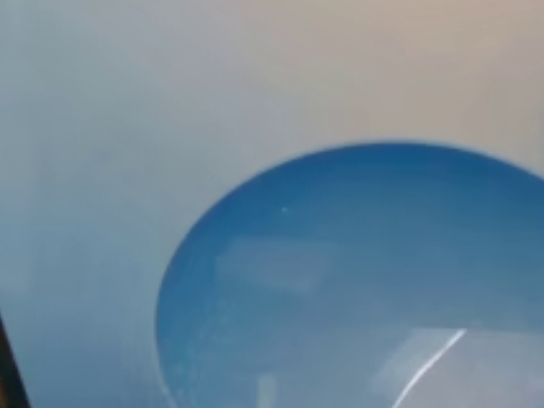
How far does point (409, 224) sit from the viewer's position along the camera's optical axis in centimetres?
7.0

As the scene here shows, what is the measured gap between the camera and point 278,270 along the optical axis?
74 mm

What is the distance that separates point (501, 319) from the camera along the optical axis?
0.236 feet

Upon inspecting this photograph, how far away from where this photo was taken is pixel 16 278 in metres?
0.079

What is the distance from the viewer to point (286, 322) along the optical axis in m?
0.076

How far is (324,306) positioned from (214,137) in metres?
0.018

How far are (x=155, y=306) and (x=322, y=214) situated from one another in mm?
18

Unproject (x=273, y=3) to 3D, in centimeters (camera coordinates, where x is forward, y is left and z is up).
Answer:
(6.3, 0.0, 1.5)

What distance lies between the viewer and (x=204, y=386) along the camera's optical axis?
0.265 feet

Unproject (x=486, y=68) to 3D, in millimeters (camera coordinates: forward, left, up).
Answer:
(62, -16, 10)

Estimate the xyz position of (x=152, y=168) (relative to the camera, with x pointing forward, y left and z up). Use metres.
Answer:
(0.072, 0.009, 0.003)

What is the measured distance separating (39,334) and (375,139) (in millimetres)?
37

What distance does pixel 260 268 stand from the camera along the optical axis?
74 mm

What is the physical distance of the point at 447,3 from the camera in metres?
0.061

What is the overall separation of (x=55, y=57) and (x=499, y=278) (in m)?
0.040

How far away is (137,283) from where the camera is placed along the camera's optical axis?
7.7 cm

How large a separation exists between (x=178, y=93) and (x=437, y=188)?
0.87 inches
